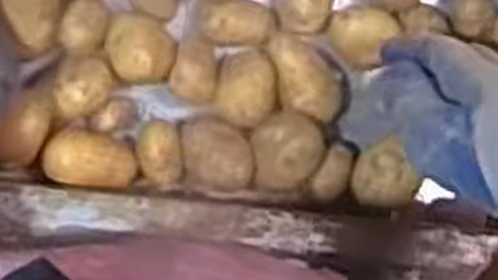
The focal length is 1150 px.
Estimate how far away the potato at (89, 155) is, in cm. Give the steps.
Edge pixels: (41, 154), (138, 163)
True size: about 6.0 cm
Size in pixels = sqrt((138 - 41)^2 + (163 - 154)^2) = 97 px
Depth = focal length * true size / size in pixels = 1150 * 6.0 / 97 = 71.1 cm
